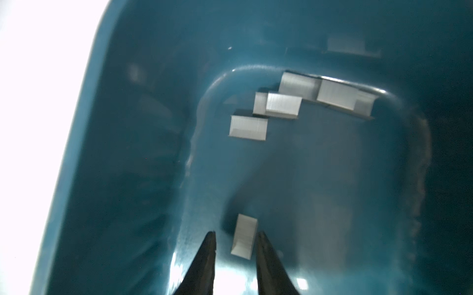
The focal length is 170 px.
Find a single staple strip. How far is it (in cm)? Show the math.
Pixel: (244, 236)
Opposite edges: (239, 256), (248, 216)
Span in pixels = √((248 - 239)² + (256 - 216)²) = 41 px
True span ≈ 2.5 cm
Depth = focal length × true span / span in pixels = 170 × 2.5 / 41 = 10.4 cm
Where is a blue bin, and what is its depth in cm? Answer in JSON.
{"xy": [133, 158], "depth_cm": 6.9}
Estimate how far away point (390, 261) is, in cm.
9.4
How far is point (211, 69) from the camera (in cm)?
10.1
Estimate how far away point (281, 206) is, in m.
0.104
